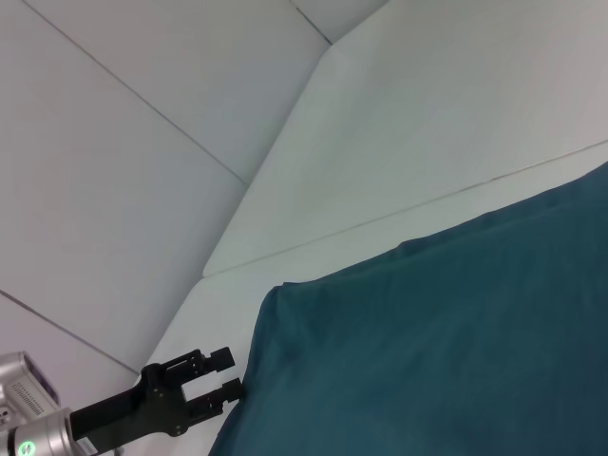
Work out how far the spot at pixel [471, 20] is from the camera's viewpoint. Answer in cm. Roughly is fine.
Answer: 73 cm.
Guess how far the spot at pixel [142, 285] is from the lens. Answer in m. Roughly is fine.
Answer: 0.93 m.
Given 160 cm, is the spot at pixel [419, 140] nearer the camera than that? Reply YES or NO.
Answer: YES.
